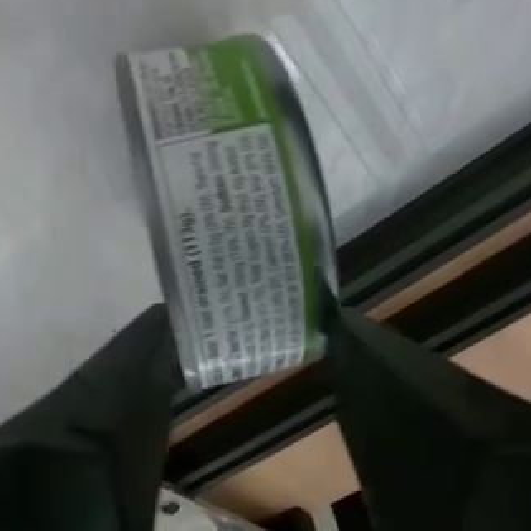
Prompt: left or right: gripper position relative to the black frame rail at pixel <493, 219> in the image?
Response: left

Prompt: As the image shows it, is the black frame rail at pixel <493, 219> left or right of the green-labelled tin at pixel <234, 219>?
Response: right

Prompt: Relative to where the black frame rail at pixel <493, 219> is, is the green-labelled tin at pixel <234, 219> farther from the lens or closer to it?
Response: closer

